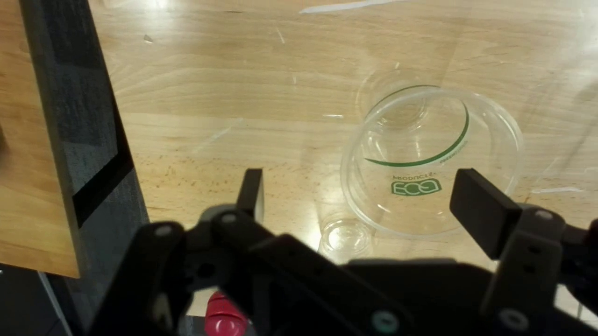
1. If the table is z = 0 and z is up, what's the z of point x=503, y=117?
0.000 metres
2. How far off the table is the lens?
0.270 metres
